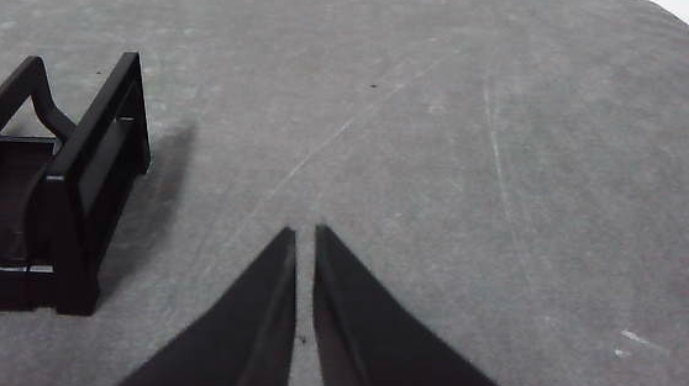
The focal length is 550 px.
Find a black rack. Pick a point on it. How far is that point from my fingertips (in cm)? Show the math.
Where the fingertips would meet: pixel (308, 245), depth: about 12.3 cm
Black rack: pixel (26, 248), depth: about 25.0 cm
Forward = object depth - fingertip depth = 25.0 - 12.3 = 12.7 cm
Right of the fingertips: about -12.5 cm
Down from the fingertips: about 3.2 cm
Straight-line distance = sqrt(forward^2 + right^2 + down^2) = sqrt(12.7^2 + (-12.5)^2 + 3.2^2) = 18.1 cm
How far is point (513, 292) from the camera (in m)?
0.281
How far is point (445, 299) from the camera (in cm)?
27.5
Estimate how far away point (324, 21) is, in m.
0.582
